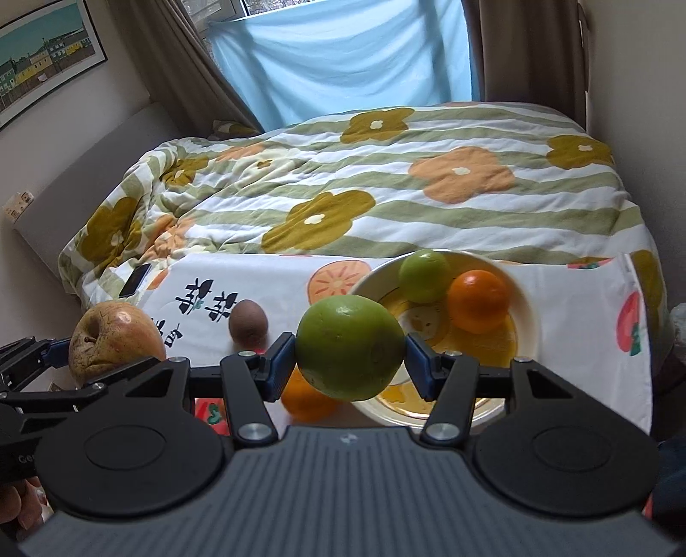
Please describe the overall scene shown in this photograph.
A black gripper holds a round green fruit above a surface covered with a fruit-patterned cloth, on which there are a plate and other fruit. Behind it is a bed with a striped, flowered quilt, and a light blue cloth hangs over the window between brown curtains.
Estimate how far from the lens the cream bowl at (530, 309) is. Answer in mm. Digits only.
260
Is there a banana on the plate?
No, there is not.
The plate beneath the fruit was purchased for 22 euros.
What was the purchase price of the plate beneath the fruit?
The plate was purchased for 22 euros.
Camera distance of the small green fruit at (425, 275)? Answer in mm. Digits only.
304
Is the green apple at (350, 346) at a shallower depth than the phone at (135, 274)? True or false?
true
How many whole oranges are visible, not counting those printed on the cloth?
Two oranges.
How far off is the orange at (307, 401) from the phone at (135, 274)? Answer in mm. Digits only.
919
